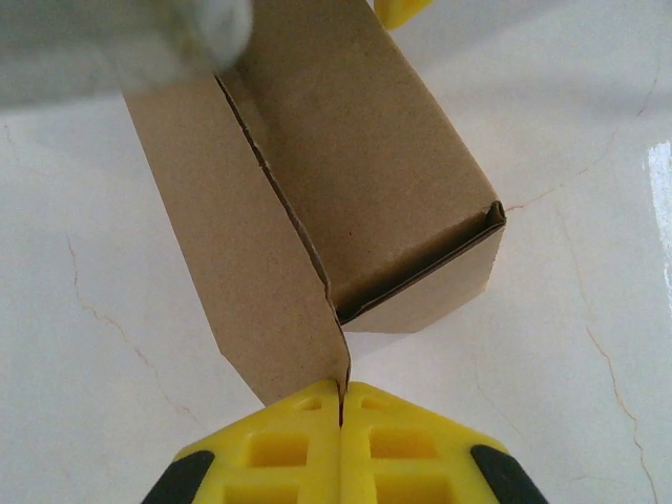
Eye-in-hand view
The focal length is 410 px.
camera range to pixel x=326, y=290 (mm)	94
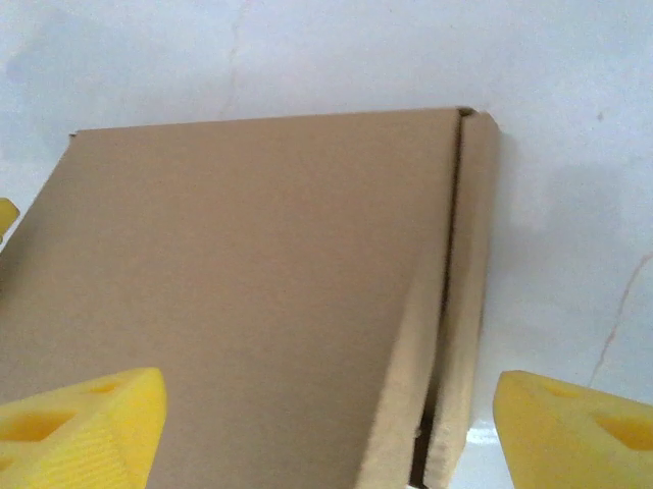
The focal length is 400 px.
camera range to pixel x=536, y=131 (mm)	181
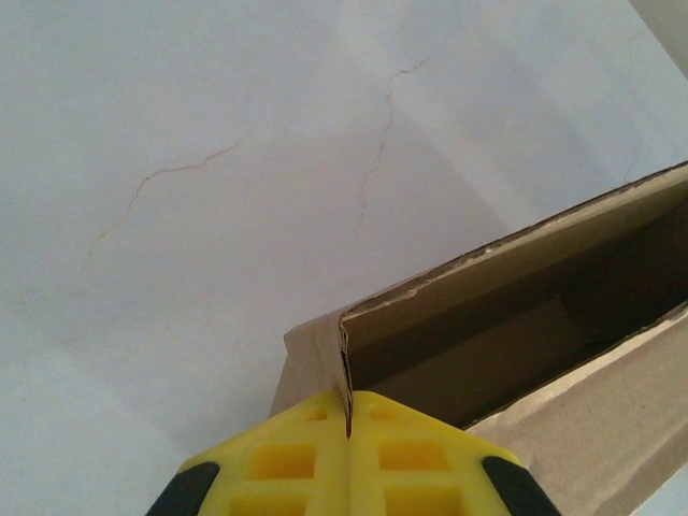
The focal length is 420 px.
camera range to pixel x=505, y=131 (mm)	420
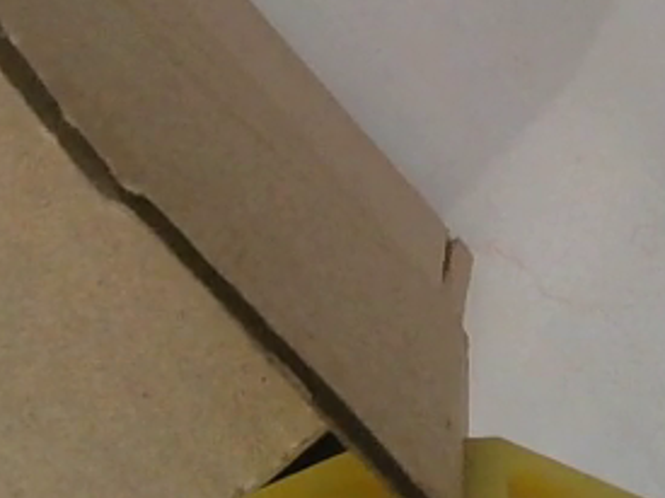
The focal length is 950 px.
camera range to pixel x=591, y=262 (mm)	270
